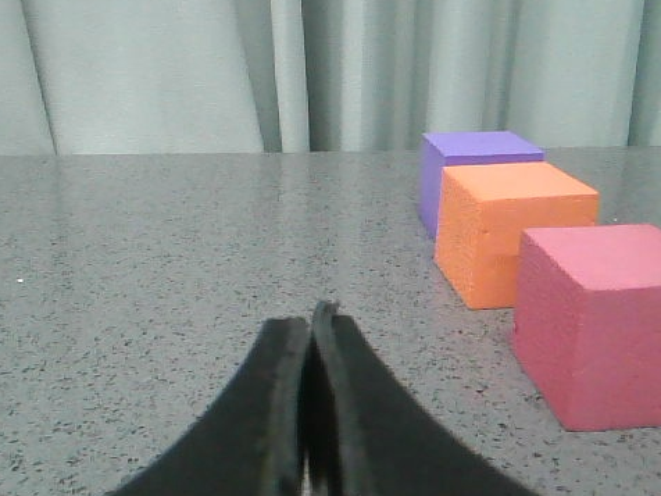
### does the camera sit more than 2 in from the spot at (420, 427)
Yes

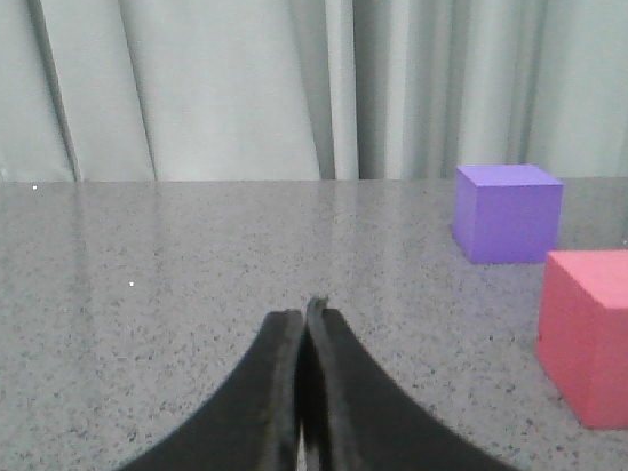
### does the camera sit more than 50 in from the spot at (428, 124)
No

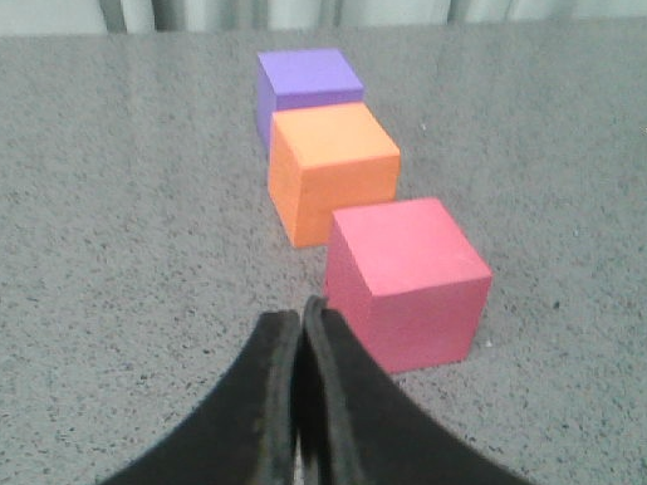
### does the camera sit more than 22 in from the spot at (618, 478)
No

